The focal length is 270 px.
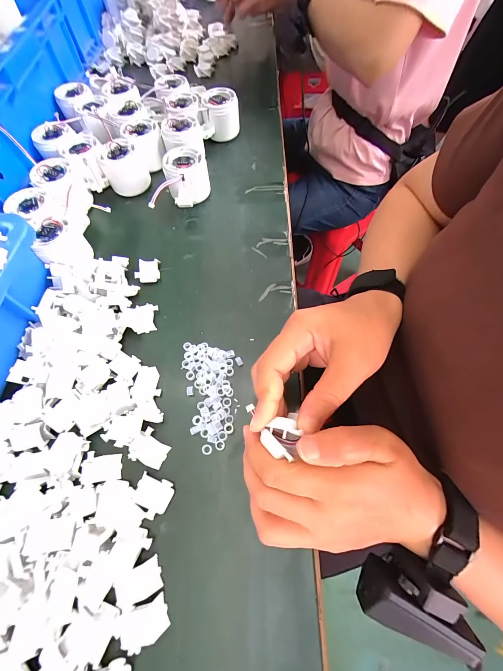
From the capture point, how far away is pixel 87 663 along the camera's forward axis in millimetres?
186

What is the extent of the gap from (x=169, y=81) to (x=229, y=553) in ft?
2.136

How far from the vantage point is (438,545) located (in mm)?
178

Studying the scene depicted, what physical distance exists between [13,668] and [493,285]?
40.6cm

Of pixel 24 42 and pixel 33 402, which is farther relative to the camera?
pixel 24 42

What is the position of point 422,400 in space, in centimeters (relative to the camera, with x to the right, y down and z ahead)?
(13.3, 5.1, 21.0)

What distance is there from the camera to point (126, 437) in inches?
9.83

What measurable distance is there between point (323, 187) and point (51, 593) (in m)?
0.796

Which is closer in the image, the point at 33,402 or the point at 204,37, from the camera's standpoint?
the point at 33,402

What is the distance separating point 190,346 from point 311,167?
636 mm

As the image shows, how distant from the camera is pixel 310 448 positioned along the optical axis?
16.5cm

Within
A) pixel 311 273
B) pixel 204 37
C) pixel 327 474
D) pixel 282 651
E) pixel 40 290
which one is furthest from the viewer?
pixel 311 273

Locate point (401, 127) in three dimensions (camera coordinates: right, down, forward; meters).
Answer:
(0.327, -0.453, 0.588)

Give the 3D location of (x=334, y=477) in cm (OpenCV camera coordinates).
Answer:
(5.0, 8.6, 16.3)

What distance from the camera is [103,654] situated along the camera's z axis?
0.189 m

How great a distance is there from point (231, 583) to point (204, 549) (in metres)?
0.032

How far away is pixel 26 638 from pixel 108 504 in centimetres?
8.8

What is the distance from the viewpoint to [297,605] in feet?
0.667

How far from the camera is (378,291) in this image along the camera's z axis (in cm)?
22.7

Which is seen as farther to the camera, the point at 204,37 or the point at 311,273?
the point at 311,273

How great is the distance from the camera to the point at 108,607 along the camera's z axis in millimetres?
201

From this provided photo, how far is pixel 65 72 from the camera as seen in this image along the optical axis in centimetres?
45.4

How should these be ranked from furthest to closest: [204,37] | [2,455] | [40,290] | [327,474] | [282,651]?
[204,37]
[40,290]
[2,455]
[282,651]
[327,474]
